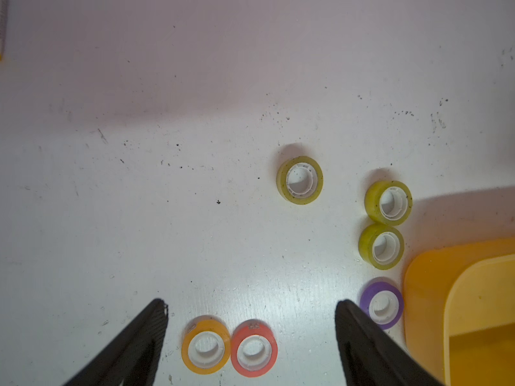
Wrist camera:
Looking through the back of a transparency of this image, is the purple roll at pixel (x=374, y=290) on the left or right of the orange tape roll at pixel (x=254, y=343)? Left.
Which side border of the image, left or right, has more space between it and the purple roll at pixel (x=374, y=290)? Left.
